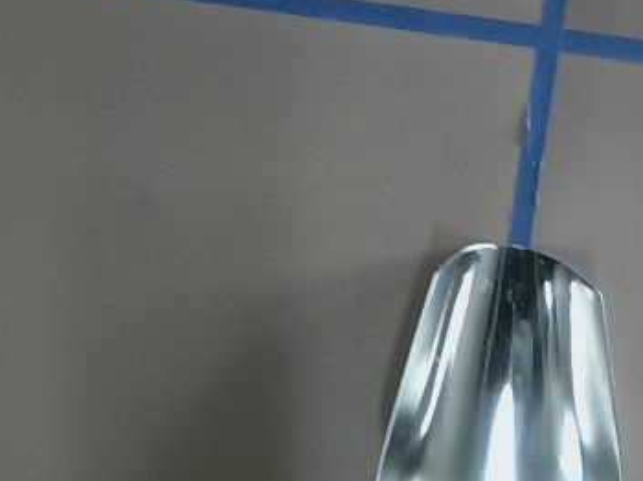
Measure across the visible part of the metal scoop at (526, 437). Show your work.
True size ≈ 9.4 cm
Edges: (386, 437), (618, 437)
Size in pixels = 618 − 386 = 232 px
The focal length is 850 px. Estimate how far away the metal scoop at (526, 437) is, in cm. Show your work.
Distance from the camera = focal length × true size / size in pixels = 850 × 9.4 / 232 = 34.4 cm
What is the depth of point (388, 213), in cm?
35.7
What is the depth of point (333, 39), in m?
0.353
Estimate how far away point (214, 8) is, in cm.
35.1
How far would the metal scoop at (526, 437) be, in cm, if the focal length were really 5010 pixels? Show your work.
Distance from the camera = focal length × true size / size in pixels = 5010 × 9.4 / 232 = 203.0 cm
